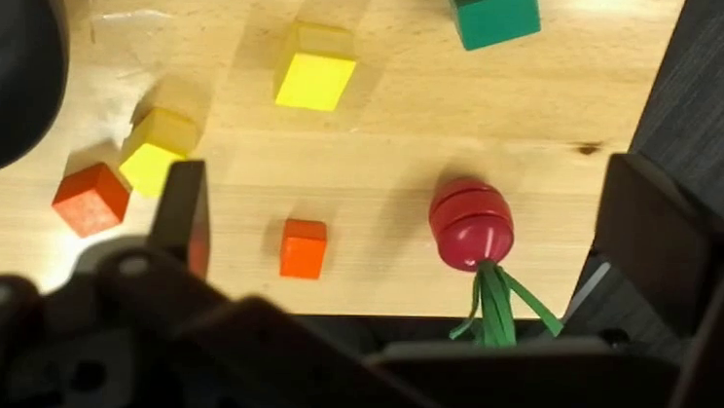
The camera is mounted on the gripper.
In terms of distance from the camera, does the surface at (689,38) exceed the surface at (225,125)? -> Yes.
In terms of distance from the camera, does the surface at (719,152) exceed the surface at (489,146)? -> Yes.
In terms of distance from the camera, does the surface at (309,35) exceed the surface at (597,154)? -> No.
